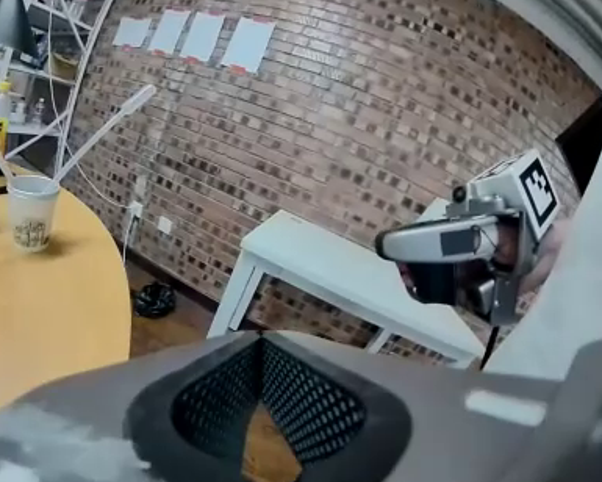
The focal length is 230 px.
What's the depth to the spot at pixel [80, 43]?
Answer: The depth is 85.3cm.
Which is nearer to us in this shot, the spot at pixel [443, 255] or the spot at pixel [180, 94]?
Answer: It's the spot at pixel [443, 255].
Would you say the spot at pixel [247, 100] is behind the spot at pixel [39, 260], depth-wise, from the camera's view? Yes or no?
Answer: yes
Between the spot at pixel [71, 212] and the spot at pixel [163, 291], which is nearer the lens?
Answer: The closer one is the spot at pixel [71, 212].
